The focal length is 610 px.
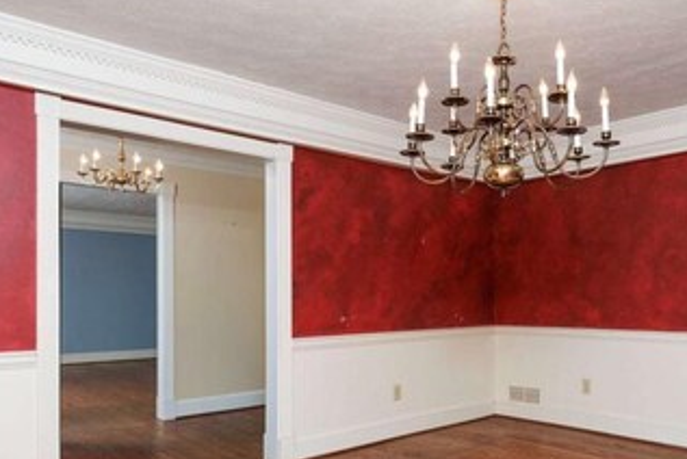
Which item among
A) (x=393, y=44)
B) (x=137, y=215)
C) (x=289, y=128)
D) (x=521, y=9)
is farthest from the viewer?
(x=137, y=215)

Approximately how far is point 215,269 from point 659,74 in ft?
15.9

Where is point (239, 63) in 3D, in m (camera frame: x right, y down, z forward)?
(-0.59, -0.99, 4.11)

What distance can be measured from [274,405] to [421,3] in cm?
289

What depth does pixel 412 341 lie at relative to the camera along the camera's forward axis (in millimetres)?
5259

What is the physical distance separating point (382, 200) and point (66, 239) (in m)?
8.81

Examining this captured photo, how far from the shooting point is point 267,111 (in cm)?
456

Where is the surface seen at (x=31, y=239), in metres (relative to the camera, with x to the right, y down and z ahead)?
(-1.65, 0.09, 3.75)

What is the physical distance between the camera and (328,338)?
4.75 m

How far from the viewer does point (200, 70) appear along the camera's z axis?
4247mm

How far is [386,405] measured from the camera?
5.03m

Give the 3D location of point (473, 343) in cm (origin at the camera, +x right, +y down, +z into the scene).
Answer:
(128, 112, 573)

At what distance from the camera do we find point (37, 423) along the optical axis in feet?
12.0

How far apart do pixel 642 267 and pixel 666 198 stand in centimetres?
60

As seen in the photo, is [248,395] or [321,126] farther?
[248,395]

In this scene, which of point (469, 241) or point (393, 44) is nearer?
point (393, 44)

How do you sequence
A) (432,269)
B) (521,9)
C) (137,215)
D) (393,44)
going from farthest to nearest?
1. (137,215)
2. (432,269)
3. (393,44)
4. (521,9)

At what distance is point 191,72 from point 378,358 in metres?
2.49

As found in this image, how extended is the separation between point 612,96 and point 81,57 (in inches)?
132

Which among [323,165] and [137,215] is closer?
[323,165]

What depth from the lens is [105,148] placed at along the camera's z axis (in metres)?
7.21

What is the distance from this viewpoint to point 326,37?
361 centimetres

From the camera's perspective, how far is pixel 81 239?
1245cm
